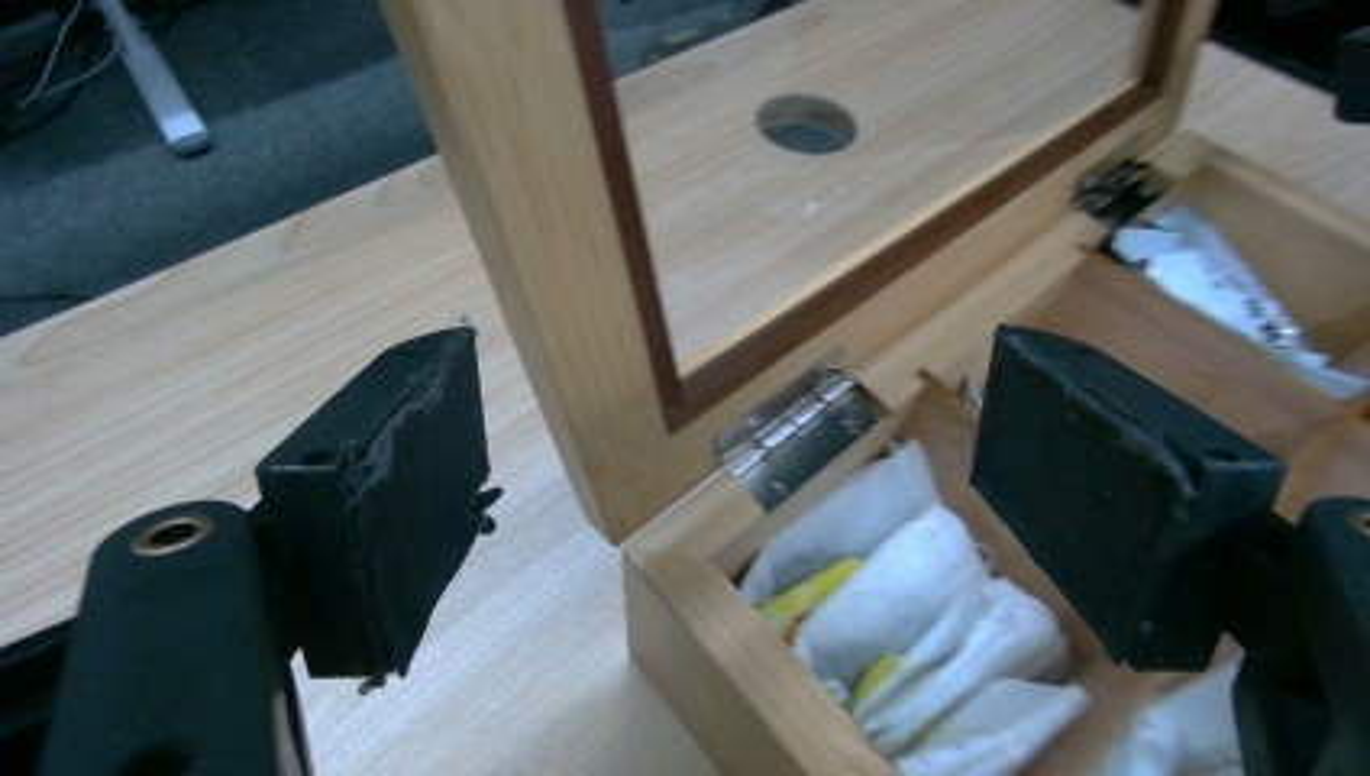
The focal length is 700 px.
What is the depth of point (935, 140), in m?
0.341
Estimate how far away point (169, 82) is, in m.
1.383
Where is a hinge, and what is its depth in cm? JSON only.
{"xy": [793, 434], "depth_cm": 15.2}
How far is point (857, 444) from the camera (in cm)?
15.7
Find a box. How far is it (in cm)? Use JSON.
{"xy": [874, 208], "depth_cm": 30.9}
